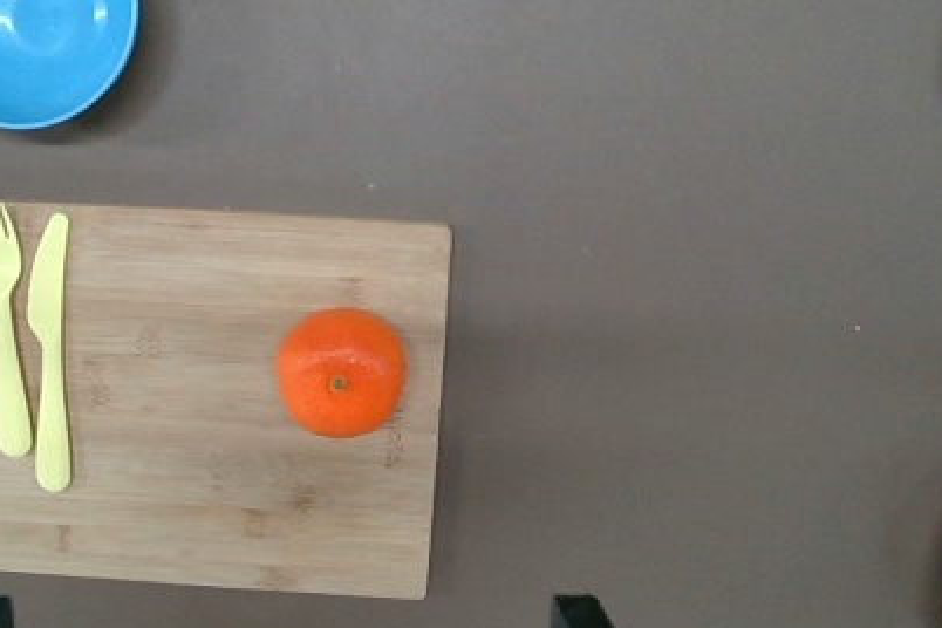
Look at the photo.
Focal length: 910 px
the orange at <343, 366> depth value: 492 millimeters
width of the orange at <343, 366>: 71 millimeters
